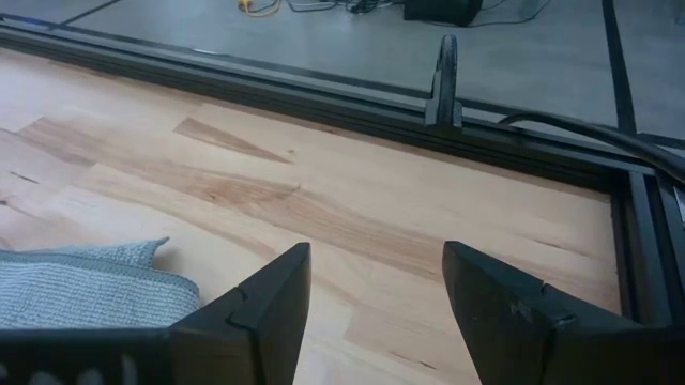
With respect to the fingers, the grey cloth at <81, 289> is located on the left.
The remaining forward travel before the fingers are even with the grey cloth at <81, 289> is 3.8 cm.
